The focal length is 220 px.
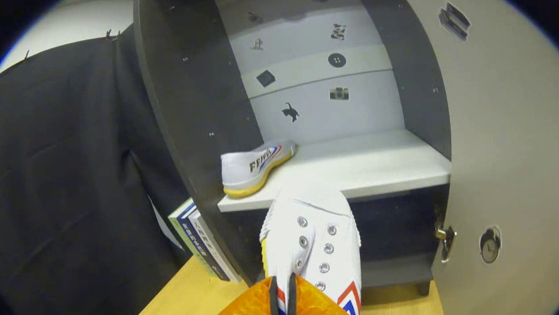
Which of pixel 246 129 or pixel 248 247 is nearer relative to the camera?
pixel 248 247

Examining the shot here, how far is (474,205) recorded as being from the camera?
15.2cm

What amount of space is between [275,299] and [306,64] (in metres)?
0.495

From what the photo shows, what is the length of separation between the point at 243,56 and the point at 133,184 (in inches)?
27.84

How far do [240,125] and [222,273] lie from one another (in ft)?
1.335

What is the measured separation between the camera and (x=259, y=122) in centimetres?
53.1

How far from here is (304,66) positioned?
459 mm

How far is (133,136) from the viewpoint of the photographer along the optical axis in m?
0.761

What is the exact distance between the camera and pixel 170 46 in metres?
0.274

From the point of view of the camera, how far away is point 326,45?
430 millimetres

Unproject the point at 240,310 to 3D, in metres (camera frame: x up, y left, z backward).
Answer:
(-0.087, 0.021, -0.084)

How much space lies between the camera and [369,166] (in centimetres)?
29.7

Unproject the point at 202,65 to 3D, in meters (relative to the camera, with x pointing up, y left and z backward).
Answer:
(0.198, 0.139, -0.354)

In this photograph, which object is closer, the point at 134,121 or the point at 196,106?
the point at 196,106

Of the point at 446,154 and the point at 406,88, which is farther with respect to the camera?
the point at 406,88

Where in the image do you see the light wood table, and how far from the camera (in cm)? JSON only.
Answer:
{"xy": [173, 310], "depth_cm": 38.5}

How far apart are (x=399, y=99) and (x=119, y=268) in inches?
45.34

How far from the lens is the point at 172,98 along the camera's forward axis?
270mm
